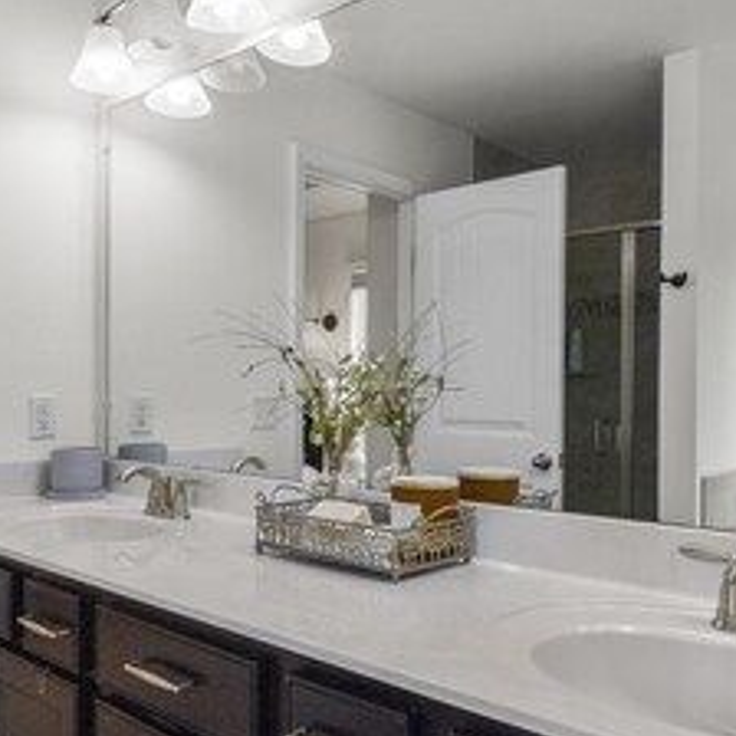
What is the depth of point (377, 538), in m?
1.44
